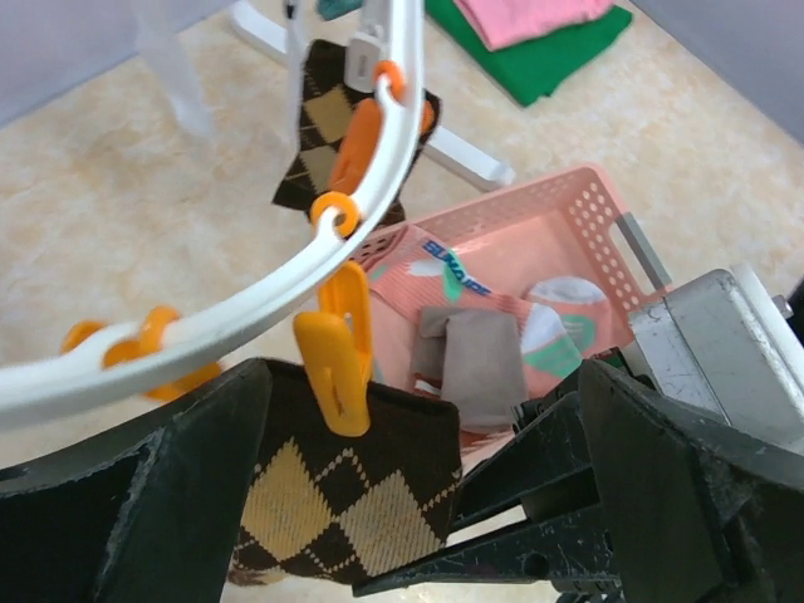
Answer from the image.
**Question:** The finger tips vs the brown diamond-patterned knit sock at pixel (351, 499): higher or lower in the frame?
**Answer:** higher

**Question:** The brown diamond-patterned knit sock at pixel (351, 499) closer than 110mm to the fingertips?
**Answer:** yes

